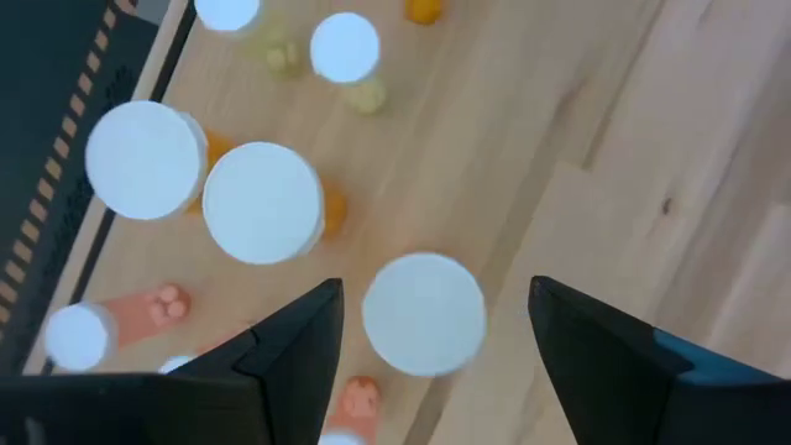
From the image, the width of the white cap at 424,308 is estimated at 1.7 inches.
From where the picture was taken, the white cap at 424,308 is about 5.7 inches away.
